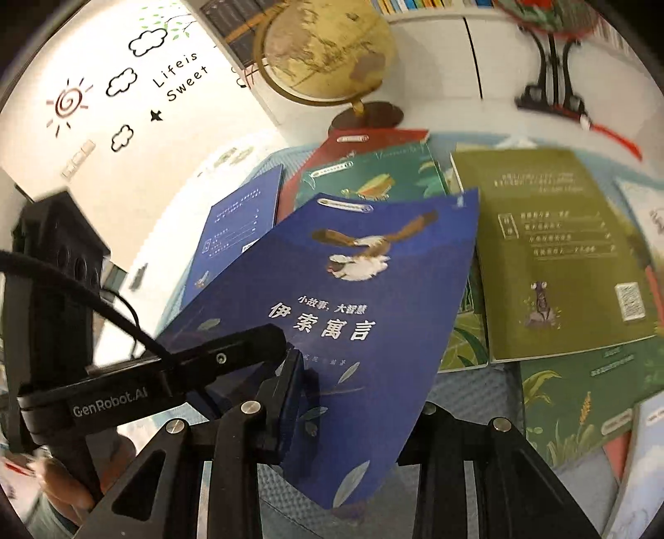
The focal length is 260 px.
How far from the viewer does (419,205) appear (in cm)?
19.2

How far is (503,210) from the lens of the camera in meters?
0.171

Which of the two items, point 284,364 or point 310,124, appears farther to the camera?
point 310,124

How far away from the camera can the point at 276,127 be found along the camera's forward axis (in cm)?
53.3

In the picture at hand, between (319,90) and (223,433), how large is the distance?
0.377 m

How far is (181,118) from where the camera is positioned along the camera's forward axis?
1130 mm

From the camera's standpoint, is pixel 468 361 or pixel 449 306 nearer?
pixel 449 306

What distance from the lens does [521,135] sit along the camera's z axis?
0.716 ft

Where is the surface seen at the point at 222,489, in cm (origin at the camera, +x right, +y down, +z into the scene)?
(-2.6, 4.7, 4.3)

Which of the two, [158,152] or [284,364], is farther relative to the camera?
[158,152]

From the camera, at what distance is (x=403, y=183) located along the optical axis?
235 millimetres

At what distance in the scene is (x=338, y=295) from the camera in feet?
0.525

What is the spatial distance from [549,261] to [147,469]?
0.800ft

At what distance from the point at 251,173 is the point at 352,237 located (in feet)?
1.107

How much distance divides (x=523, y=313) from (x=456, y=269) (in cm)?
6.5

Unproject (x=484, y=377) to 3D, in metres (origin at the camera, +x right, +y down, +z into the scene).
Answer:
(0.101, 0.058, 0.142)

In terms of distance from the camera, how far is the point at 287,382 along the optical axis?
0.092m

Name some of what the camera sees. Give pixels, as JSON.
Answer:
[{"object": "globe", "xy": [328, 50]}]
